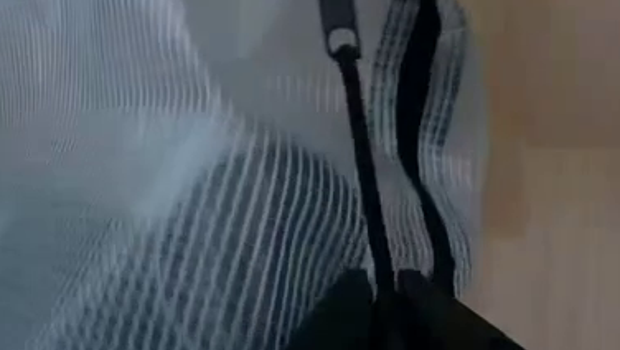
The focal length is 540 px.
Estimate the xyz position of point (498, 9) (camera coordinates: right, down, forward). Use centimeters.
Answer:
(8.3, -7.3, 23.7)

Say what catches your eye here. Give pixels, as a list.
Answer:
- black zipper cord [361,152]

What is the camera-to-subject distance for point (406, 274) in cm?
9.9

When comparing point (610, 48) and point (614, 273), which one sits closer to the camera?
point (614, 273)

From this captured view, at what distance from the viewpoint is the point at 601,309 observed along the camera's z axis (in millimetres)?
154

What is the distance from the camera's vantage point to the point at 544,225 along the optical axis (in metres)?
0.173

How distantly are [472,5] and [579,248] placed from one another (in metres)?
0.125

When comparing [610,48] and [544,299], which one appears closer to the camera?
[544,299]

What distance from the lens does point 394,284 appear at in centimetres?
9.5

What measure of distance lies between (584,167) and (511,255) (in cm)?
4.4

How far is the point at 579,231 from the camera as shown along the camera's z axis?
17.0 cm

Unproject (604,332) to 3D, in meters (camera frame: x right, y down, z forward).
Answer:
(0.085, 0.046, 0.150)

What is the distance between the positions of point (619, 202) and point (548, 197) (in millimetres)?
22

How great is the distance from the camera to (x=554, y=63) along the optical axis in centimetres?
21.4

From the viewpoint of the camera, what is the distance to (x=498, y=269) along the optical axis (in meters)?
0.167

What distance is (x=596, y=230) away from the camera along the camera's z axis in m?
0.169

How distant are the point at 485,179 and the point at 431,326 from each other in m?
0.122
